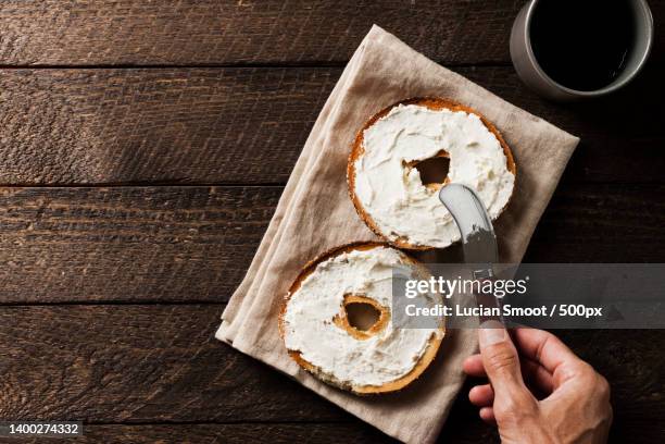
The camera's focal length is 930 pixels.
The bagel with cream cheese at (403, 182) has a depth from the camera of 574 millimeters.
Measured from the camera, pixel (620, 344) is 610 millimeters away.
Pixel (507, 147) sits 586 millimeters from the camera.
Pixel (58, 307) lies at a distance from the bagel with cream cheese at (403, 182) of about 243 millimeters.
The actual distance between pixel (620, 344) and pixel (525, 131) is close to 154 millimeters.
